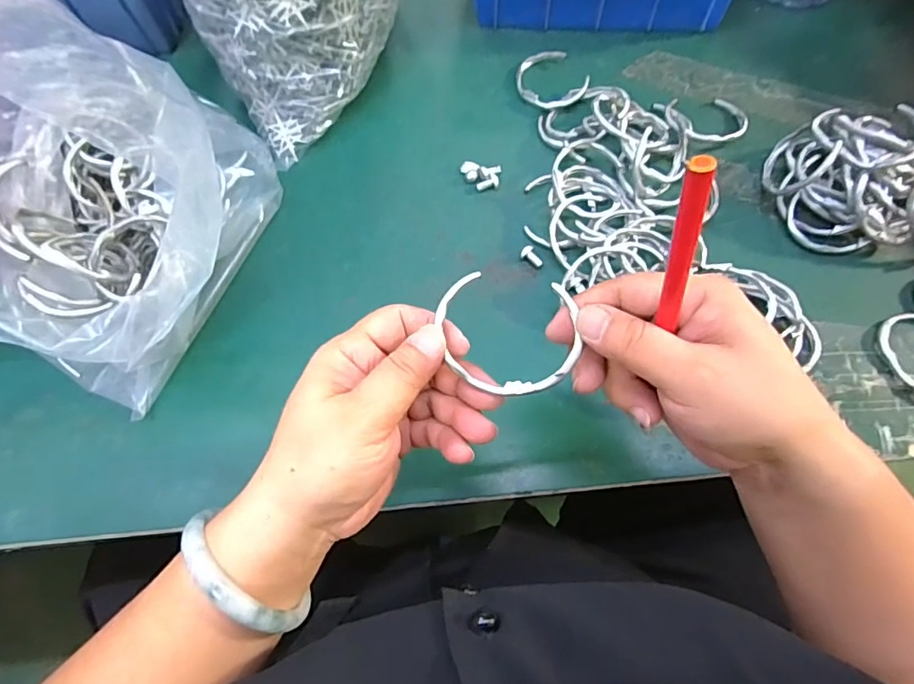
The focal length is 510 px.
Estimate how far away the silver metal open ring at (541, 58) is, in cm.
44.5
